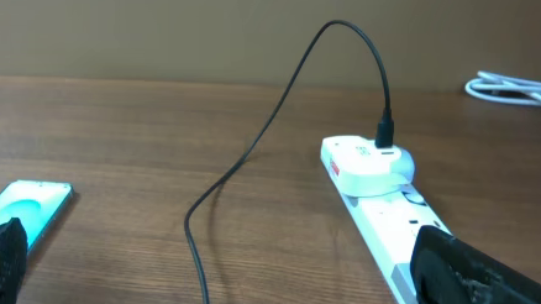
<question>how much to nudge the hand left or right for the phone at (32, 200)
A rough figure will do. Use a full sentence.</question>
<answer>The sideways correction needed to align the end effector with the phone at (32, 200) is 18 cm left.</answer>
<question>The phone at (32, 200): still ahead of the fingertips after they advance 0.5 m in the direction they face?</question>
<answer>no</answer>
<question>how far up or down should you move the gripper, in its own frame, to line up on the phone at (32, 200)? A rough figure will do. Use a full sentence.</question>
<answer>In the gripper's frame, the vertical correction needed to align with the phone at (32, 200) is 17 cm down.</answer>
